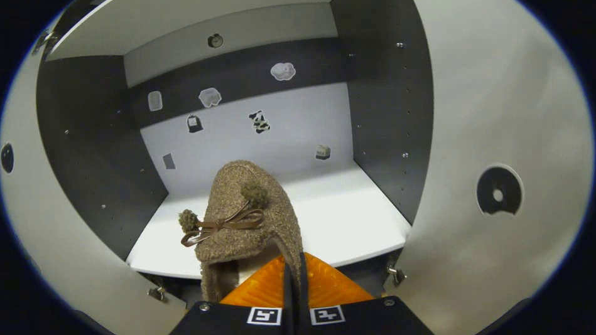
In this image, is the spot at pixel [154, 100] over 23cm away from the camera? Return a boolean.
true
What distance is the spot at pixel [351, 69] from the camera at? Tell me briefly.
Around 35.1cm.
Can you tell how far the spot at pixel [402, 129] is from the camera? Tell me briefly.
It's about 24.9cm away.
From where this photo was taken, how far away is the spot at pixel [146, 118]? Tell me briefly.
About 37.4cm.
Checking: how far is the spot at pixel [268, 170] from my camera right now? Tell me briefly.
Around 49.9cm.
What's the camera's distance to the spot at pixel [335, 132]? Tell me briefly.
Roughly 47.1cm from the viewpoint.
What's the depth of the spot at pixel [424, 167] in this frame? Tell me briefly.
Close to 21.7cm.
